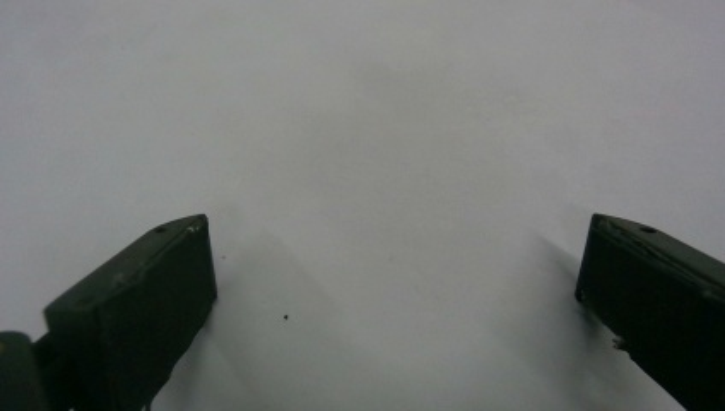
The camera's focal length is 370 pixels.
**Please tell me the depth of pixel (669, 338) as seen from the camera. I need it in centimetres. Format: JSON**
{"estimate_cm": 6.3}

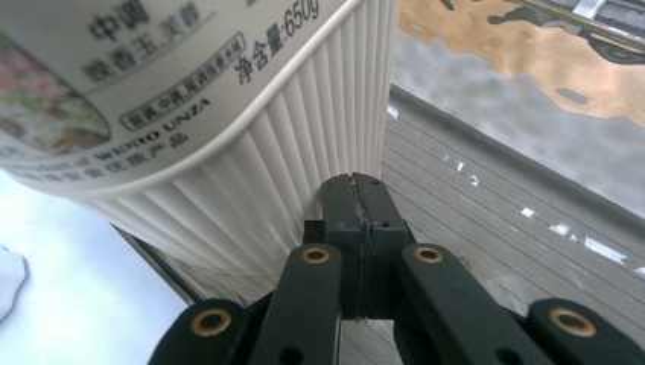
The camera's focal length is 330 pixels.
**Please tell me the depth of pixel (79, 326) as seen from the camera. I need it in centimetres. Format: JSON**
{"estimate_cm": 15.5}

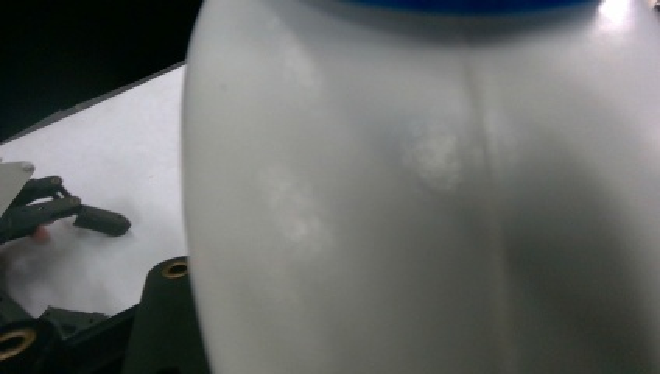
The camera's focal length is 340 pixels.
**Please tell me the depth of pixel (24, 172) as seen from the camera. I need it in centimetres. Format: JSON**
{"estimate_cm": 21.7}

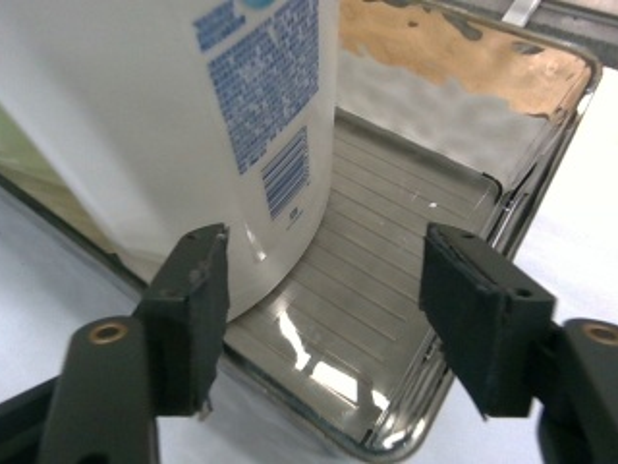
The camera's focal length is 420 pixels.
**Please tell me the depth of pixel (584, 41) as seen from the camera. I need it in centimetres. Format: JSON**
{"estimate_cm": 121.9}

